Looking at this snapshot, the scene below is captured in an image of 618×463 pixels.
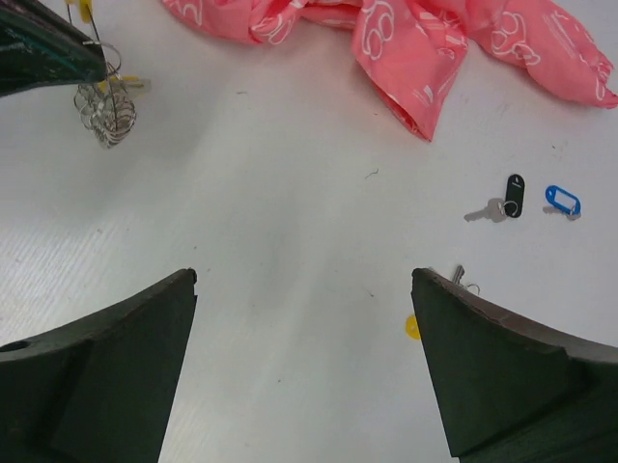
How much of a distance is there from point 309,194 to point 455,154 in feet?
0.53

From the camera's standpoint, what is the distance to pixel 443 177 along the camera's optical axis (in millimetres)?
373

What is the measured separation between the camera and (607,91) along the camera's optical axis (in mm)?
410

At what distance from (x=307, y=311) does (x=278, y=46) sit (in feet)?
0.76

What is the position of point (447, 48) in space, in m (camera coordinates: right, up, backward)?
(0.129, 0.172, -0.348)

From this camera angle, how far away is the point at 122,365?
0.09 metres

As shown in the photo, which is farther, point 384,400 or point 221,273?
point 384,400

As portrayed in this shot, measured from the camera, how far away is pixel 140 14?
0.30 meters

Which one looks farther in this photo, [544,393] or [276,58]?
[276,58]

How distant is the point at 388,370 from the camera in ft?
1.11

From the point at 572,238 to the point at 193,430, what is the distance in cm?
43.1

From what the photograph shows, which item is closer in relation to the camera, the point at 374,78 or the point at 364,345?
the point at 374,78

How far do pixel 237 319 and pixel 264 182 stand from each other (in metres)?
0.12

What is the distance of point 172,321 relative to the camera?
122 mm

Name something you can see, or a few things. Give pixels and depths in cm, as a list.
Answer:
- blue tag [563, 201]: 41.6 cm
- black-tagged key [501, 203]: 39.2 cm
- bench [291, 222]: 32.2 cm

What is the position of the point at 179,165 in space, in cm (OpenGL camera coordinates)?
(-10.3, 5.3, -29.8)

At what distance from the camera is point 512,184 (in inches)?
15.62

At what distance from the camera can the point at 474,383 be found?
0.312 ft
